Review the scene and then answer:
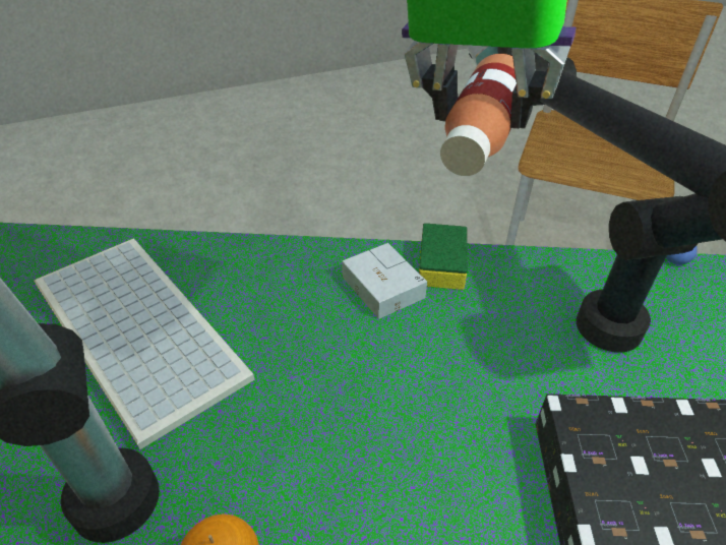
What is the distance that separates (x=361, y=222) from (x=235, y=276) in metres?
1.50

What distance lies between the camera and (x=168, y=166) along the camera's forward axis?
2514mm

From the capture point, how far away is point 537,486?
52.4cm

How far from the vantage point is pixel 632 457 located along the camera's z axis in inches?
19.21

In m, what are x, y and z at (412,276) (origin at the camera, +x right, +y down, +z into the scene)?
(0.061, 0.005, 0.697)

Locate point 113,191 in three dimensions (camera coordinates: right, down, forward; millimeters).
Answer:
(-1031, -333, 2367)

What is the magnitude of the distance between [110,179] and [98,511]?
2.22m

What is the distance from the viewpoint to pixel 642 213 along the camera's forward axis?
1.769 feet

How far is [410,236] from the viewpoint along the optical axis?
2.16m

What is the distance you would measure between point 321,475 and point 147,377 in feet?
0.71

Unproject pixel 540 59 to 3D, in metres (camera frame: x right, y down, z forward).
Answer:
(0.232, -0.278, 0.737)

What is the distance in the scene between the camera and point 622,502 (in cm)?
45.7

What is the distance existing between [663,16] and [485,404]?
1.55 metres

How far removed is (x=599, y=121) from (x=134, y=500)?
0.58 m

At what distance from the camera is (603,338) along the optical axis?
633mm

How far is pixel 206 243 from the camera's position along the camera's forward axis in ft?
2.59

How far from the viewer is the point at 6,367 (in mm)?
348
